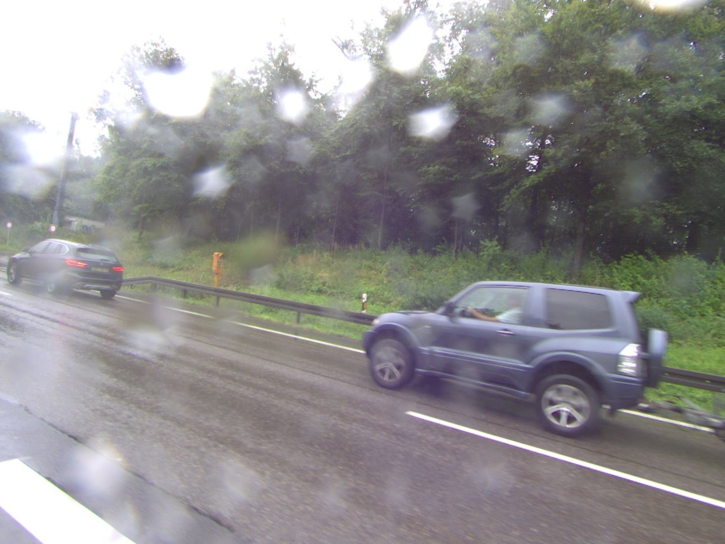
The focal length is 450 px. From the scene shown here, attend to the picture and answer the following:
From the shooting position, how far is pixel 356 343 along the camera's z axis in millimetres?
12334

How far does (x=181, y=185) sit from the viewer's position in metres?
28.5

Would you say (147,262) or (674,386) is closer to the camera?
(674,386)

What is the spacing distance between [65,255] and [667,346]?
14971 mm

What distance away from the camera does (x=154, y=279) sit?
18923mm

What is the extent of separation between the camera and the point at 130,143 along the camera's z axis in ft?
95.5

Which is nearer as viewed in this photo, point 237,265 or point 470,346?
point 470,346

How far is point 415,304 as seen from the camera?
598 inches

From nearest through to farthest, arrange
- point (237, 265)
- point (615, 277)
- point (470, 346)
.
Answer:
1. point (470, 346)
2. point (615, 277)
3. point (237, 265)

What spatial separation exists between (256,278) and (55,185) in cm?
5844

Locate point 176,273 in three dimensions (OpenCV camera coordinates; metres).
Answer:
(-8.96, 0.08, 21.87)

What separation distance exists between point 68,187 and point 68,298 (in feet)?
194

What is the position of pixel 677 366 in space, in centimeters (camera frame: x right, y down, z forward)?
(355, 102, 490)

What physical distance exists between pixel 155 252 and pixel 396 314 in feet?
56.6

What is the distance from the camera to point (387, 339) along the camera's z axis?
12.9 metres

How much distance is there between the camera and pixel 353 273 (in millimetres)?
19487

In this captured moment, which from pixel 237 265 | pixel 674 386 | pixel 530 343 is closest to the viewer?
pixel 674 386

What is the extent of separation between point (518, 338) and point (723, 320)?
9.02 metres

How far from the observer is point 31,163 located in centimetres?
6353

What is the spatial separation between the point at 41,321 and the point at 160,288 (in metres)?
10.7

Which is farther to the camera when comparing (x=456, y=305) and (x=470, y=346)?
(x=456, y=305)

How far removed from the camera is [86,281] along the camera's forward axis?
12920 mm

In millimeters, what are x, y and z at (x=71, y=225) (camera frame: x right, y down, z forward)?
(-34944, -5416, 55165)
